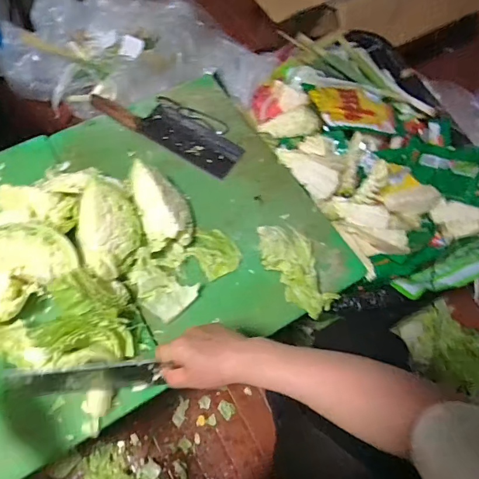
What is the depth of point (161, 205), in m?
0.66
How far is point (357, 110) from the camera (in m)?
0.83
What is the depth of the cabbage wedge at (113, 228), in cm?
63.9
